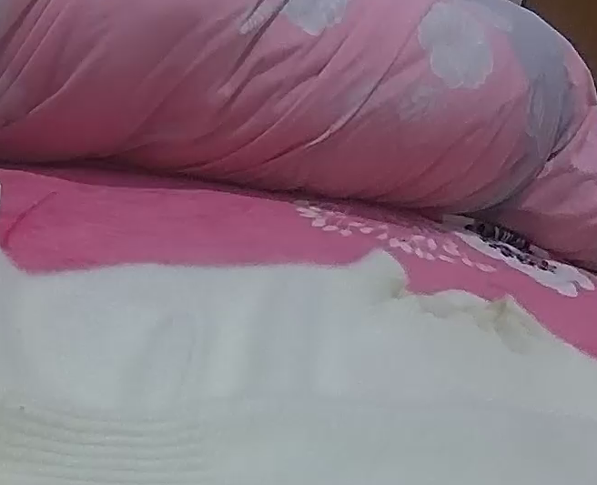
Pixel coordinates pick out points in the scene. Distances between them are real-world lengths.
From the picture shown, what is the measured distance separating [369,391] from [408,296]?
13.7 cm

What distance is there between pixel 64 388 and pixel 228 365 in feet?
0.242

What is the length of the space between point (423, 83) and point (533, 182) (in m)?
0.261

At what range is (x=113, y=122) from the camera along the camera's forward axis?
1.516 ft

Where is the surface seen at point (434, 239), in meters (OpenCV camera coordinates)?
(0.129, -0.006, 0.647)

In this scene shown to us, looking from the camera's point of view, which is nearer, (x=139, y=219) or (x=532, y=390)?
(x=532, y=390)

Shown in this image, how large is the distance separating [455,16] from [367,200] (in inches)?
8.37

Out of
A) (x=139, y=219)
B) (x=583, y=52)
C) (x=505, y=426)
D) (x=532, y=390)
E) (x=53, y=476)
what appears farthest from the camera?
(x=583, y=52)

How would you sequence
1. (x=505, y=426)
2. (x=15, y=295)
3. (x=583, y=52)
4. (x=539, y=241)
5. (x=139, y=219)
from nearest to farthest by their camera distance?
(x=15, y=295) < (x=505, y=426) < (x=139, y=219) < (x=539, y=241) < (x=583, y=52)

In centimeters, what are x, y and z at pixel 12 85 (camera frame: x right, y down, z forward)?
(-18.0, -11.1, 41.2)

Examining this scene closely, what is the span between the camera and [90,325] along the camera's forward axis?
251mm

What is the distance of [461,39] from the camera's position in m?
0.638

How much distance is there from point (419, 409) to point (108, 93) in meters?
0.301

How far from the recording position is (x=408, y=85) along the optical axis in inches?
22.90

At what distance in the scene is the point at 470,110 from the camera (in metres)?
0.625

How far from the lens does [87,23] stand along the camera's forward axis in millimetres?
419

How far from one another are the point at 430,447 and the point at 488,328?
18.5 centimetres

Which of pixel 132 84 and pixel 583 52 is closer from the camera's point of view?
pixel 132 84

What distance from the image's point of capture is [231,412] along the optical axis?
227 millimetres

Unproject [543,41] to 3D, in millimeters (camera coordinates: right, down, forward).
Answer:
(282, -246, 740)

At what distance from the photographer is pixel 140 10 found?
43.6 cm

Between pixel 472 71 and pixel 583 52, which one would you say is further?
pixel 583 52

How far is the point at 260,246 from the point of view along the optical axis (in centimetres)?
44.1
